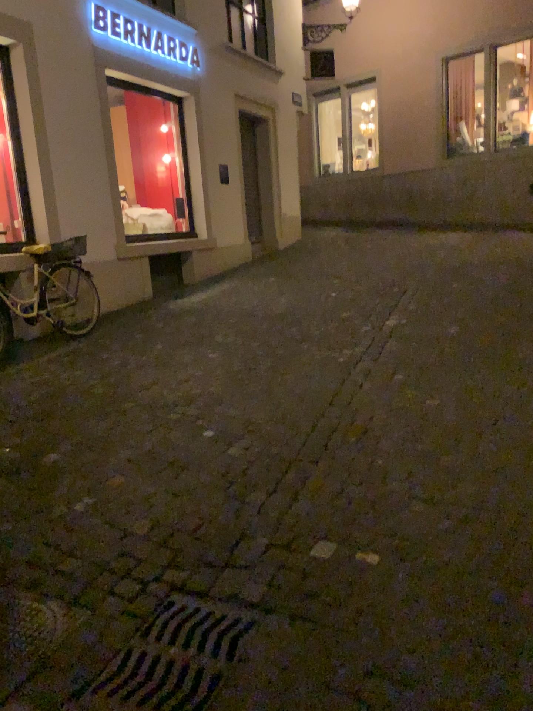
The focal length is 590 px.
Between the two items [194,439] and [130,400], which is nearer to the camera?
[194,439]

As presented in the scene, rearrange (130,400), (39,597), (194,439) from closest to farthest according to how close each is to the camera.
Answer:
(39,597), (194,439), (130,400)

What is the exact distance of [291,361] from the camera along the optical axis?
4664 mm

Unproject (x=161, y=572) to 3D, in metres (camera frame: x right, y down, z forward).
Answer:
(-0.40, 0.87, 2.28)

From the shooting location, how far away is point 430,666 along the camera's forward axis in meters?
1.68

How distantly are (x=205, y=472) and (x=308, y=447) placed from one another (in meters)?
0.59

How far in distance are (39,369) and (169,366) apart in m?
1.07

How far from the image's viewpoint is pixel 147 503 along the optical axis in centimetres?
276

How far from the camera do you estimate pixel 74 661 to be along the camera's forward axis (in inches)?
73.9

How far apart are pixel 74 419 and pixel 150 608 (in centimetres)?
189

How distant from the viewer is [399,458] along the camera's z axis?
2941mm

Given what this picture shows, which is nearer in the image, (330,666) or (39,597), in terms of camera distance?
(330,666)

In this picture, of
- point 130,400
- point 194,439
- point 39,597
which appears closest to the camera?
point 39,597

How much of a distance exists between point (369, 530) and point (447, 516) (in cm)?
32

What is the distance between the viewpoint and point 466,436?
10.1 feet

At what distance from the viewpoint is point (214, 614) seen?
6.71 feet

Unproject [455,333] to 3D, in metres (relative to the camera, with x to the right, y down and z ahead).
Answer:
(1.61, -0.12, 4.98)

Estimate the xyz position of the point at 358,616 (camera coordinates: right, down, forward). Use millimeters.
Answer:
(304, 880, 1921)

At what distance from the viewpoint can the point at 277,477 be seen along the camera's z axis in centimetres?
294

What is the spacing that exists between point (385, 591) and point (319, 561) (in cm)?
31

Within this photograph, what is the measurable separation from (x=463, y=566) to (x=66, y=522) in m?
1.69

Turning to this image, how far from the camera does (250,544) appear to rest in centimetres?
241
